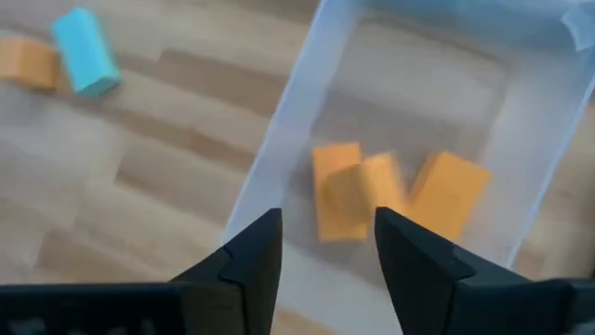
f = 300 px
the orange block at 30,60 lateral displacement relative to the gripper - 221 millimeters to the left
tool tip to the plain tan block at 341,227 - 86 millimeters
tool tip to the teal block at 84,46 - 244 millimeters
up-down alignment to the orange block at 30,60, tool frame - 53 millimeters up
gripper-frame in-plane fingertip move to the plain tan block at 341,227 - 14 millimeters to the right, then 46 millimeters down
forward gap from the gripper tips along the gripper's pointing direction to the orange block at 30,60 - 148 millimeters
